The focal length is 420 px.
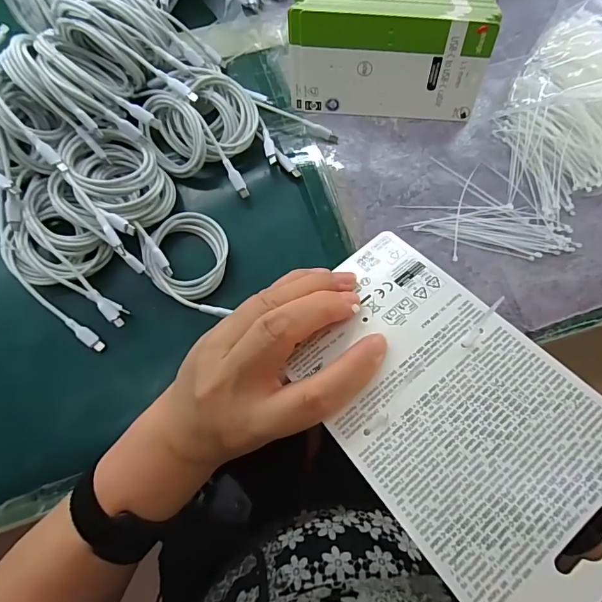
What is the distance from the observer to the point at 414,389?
0.20 m

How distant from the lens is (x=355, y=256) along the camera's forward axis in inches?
9.80

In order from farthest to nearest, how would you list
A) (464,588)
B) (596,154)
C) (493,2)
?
(596,154), (493,2), (464,588)

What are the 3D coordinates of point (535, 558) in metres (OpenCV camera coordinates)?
(0.089, 0.096, 0.158)

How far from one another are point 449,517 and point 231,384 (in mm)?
109

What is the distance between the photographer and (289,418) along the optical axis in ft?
0.64

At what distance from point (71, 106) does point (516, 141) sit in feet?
1.41

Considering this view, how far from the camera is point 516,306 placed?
0.39m

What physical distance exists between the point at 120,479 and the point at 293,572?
0.20 m

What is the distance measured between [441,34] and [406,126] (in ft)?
0.31

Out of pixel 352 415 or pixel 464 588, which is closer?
pixel 464 588

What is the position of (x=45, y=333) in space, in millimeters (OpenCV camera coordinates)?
(-232, 28, 411)

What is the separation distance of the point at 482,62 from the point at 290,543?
0.49 metres

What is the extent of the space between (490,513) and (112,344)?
1.148ft

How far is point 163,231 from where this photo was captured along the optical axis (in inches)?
16.12

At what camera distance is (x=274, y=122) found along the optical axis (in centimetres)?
44.7

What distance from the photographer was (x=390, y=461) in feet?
0.62

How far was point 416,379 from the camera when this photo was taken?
201 mm

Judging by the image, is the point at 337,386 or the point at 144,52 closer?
the point at 337,386

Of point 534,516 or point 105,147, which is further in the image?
point 105,147

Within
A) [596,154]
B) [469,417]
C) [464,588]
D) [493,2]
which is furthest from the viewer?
[596,154]

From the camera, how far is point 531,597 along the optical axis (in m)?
0.15

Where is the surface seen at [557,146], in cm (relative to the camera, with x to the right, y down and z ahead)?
(26.3, -15.8, 40.2)
